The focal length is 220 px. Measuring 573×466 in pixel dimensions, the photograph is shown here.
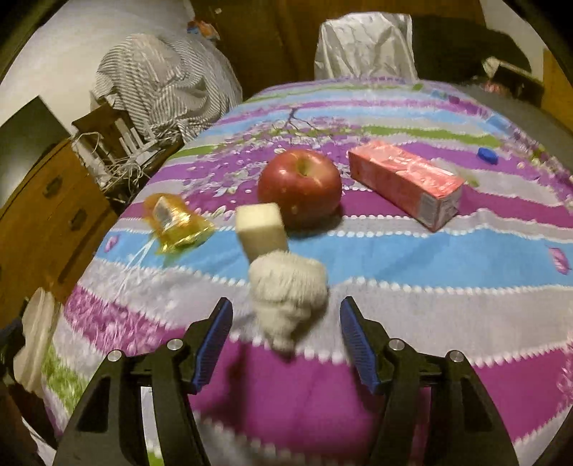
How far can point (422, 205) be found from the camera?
0.17 meters

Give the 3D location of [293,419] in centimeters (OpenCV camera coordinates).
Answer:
(0.4, 9.5, 9.1)

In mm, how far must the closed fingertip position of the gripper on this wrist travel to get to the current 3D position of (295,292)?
22

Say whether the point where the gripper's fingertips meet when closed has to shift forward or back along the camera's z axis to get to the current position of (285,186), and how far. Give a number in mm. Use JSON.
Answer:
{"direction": "forward", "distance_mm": 42}

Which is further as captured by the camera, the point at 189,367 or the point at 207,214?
the point at 207,214

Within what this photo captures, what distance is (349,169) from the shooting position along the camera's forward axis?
0.805 ft

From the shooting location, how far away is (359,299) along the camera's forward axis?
137mm

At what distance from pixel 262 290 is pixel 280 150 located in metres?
0.27

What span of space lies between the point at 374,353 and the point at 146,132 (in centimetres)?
143.6

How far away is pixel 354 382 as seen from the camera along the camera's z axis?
100 millimetres

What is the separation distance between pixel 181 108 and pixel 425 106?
1251 millimetres

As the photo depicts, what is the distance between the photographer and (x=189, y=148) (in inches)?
18.39

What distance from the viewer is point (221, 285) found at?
0.563 ft

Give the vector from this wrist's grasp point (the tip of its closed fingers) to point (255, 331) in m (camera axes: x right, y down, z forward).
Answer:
(-0.021, 0.021, 0.006)

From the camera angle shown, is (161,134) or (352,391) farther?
(161,134)

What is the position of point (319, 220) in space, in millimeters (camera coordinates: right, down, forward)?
(30, -21, 197)

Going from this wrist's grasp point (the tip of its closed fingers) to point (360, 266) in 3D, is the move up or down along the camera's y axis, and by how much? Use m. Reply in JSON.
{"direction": "up", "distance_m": 0.020}

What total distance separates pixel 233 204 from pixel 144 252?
0.13 m

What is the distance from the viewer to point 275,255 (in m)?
0.12

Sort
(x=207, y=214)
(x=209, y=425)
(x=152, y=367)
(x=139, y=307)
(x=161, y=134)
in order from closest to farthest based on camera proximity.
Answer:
(x=152, y=367)
(x=209, y=425)
(x=139, y=307)
(x=207, y=214)
(x=161, y=134)

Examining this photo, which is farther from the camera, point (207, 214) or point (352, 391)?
point (207, 214)

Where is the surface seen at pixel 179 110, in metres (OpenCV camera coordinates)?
(-0.636, -0.794, 1.017)

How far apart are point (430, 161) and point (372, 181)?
10.7 centimetres

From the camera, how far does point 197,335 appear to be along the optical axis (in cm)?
8.1

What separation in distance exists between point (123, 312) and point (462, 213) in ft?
1.16

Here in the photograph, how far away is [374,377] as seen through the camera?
0.204 feet

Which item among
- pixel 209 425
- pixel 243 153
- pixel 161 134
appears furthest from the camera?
pixel 161 134
